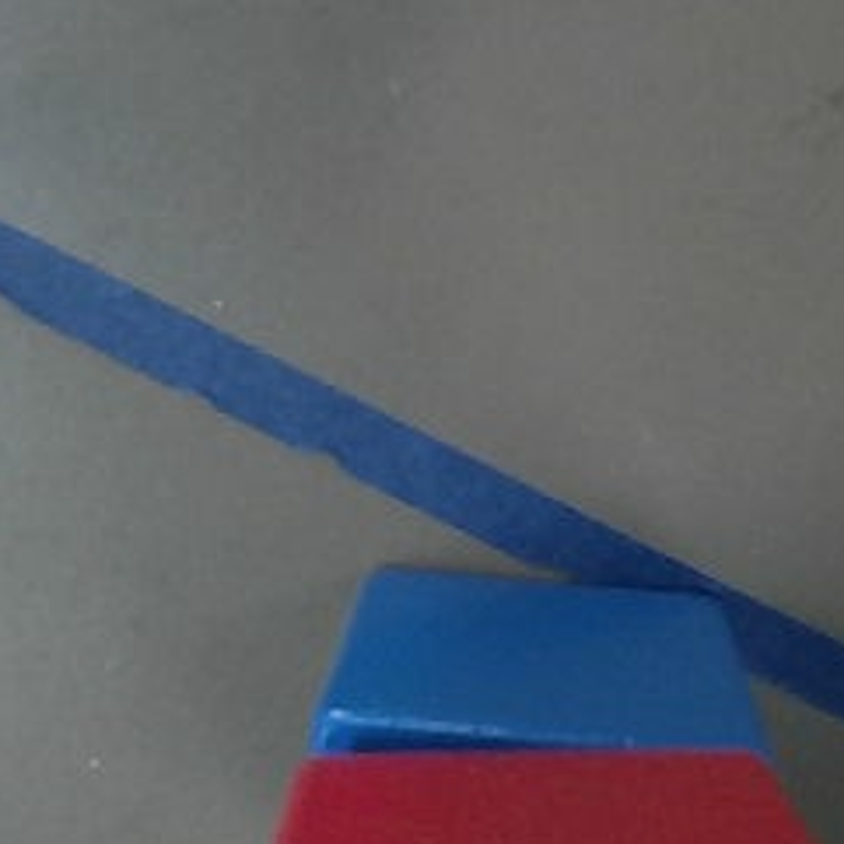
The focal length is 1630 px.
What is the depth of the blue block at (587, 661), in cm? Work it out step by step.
Real size ≈ 4.8 cm
Edges: (338, 659), (741, 663)
Size in the image = sqrt((741 - 338)^2 + (663 - 659)^2) = 403 px
Distance = focal length * real size / size in the image = 1630 * 4.8 / 403 = 19.4 cm
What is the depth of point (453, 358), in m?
0.212
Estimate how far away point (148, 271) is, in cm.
21.2
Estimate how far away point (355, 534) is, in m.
0.220
